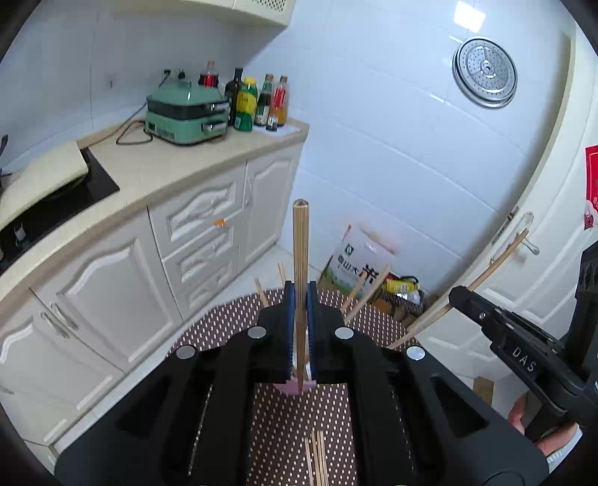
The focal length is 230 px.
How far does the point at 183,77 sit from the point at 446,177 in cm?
123.8

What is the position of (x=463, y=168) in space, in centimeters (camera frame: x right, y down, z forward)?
(66.5, -25.3, 73.8)

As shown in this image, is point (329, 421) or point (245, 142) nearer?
point (329, 421)

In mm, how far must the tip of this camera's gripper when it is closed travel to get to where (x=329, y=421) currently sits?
320

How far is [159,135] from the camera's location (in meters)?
0.665

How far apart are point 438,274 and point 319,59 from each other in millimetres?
1169

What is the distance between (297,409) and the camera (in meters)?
0.291

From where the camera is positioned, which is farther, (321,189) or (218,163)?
(321,189)

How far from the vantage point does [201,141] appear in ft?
2.375

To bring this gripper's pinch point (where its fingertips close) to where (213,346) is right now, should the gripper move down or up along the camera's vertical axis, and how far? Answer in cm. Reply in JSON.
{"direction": "down", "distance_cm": 16.2}

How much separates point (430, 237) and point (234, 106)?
103.9 cm

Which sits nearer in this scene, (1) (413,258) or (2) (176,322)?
(2) (176,322)

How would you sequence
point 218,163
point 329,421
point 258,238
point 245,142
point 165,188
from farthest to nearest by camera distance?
point 258,238, point 245,142, point 218,163, point 165,188, point 329,421

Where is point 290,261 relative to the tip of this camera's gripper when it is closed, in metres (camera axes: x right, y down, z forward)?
(-0.055, 0.155, 1.321)

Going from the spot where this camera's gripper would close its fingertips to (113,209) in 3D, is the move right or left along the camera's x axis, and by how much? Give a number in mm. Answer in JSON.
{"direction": "left", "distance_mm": 421}

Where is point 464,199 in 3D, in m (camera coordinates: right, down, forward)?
(0.698, -0.136, 0.793)

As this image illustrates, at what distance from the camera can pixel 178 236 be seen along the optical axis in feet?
2.148

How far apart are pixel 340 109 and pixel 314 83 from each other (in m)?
0.172

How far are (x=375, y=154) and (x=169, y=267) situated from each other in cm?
91.4

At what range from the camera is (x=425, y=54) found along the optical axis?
585mm

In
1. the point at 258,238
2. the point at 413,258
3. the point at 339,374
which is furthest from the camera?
the point at 258,238

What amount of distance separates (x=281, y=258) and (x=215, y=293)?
50.5 cm

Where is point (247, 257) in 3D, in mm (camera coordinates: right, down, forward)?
(-272, 136, 1203)

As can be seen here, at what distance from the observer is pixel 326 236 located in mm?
1267

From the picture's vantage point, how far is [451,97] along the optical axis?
627 mm

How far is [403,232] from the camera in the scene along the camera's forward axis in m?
1.020

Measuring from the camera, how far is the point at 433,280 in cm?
104.2
